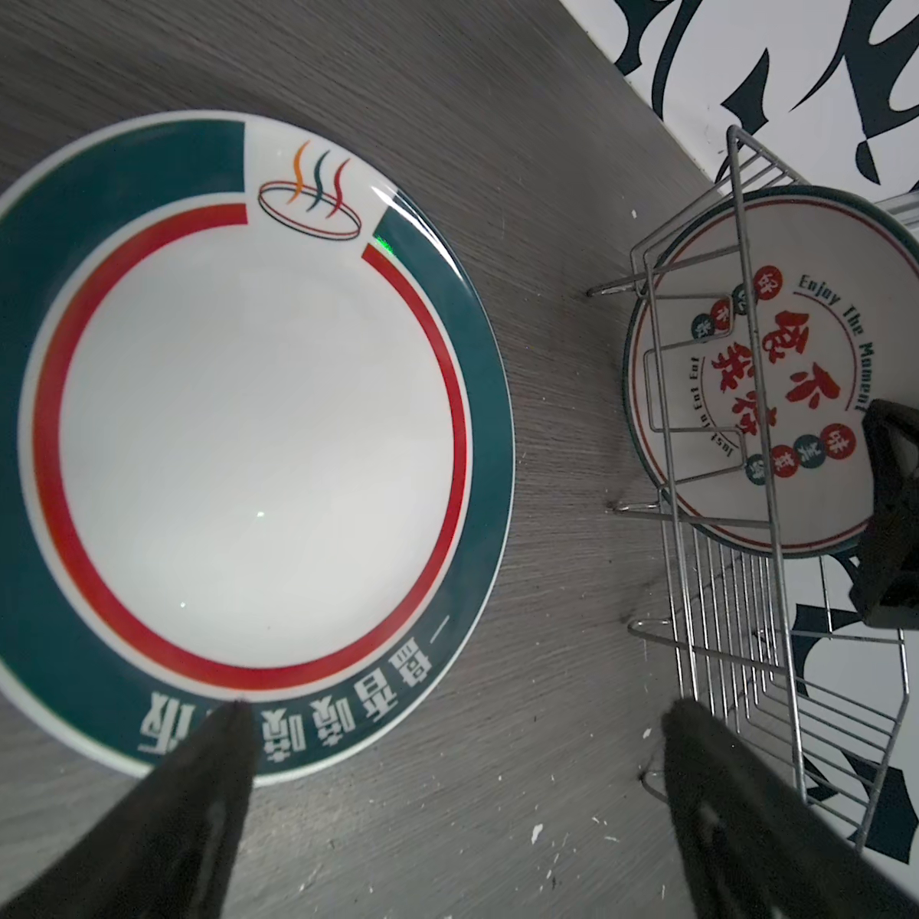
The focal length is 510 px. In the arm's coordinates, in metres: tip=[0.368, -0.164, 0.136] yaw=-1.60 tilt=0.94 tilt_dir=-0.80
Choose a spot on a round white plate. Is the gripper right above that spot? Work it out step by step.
Round white plate: pixel (207, 426)
Going straight down, the gripper lands at: (449, 736)
Error right in the picture ≈ -0.009 m
Error up in the picture ≈ 0.068 m
Picture right, in the arm's axes = (cos(yaw), sin(yaw)) = (cos(-1.60), sin(-1.60)) = (-0.029, -1.000)
Picture up, in the arm's axes = (-sin(yaw), cos(yaw)) = (1.000, -0.029)
Move = error right × picture right + error up × picture up = -0.009 × (-0.029, -1.000) + 0.068 × (1.000, -0.029) = (0.068, 0.007) m
Target = tip + move = (0.368, -0.164) + (0.068, 0.007) = (0.436, -0.157) m
Distance to move = √(0.068² + 0.007²) = 0.068 m
Lined up (within 0.02 m)? 0.068 ≥ 0.02, so no
